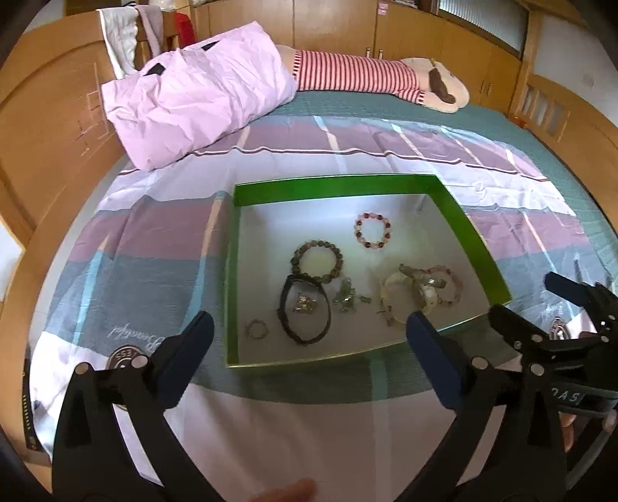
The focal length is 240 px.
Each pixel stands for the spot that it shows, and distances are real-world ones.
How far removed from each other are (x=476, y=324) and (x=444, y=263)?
103 mm

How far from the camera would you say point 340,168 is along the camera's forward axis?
16.51 inches

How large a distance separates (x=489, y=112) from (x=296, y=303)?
154.1 centimetres

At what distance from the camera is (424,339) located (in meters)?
0.08

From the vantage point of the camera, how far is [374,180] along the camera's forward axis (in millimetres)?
292

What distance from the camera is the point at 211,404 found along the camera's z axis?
0.18 meters

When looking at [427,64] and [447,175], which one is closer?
[447,175]

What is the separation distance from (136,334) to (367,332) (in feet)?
0.89

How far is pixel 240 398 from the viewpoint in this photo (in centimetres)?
18.8

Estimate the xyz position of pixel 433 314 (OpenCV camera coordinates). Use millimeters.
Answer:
(145, 80, 241)

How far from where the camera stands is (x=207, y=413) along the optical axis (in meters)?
0.17

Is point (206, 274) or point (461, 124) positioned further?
point (461, 124)

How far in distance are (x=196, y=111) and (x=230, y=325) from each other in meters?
0.48

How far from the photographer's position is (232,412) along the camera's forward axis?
0.18 m

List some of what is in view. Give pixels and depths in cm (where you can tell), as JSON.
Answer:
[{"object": "brown bead bracelet", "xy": [319, 261]}, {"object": "ring", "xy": [257, 329]}, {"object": "green box", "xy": [340, 182], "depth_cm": 28.8}, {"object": "black band", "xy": [305, 309]}, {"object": "striped bedsheet", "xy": [155, 247], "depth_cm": 29.8}]

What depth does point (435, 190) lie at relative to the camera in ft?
0.99

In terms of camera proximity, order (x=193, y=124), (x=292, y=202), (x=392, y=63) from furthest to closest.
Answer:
(x=392, y=63) → (x=193, y=124) → (x=292, y=202)

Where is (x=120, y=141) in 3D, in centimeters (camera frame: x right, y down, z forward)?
(-47.6, -26.3, 41.6)
